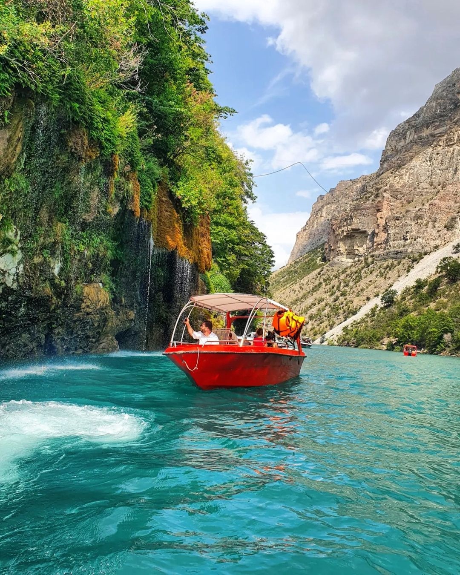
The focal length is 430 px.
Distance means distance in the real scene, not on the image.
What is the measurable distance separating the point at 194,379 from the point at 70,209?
22.3ft

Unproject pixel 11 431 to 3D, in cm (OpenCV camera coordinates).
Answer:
(-297, 196, 587)

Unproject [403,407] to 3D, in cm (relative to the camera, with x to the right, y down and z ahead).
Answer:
(437, 303, 1090)

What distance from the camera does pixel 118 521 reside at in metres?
3.75

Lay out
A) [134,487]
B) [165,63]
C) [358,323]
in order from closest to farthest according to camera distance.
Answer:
1. [134,487]
2. [165,63]
3. [358,323]

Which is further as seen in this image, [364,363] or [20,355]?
[364,363]

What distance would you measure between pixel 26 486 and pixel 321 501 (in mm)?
2986

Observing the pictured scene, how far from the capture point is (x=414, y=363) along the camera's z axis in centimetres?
3184

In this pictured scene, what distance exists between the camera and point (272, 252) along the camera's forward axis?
38.4 m

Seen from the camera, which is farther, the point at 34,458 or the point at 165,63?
the point at 165,63

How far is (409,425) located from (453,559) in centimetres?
553

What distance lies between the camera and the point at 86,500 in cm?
410

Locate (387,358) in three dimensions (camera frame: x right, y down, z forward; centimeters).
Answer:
(1376, 622, 3762)

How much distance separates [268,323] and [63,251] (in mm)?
32706

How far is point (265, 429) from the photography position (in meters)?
7.38

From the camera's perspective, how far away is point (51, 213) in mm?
12430

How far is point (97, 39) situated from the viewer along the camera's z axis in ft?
40.4

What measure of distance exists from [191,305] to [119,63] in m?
9.13

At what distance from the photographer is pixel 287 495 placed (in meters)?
4.55

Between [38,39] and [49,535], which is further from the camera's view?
[38,39]

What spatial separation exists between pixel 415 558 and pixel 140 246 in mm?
17294

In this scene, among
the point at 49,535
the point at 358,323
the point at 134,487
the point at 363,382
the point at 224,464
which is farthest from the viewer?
the point at 358,323

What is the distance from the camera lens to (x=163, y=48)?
2020cm
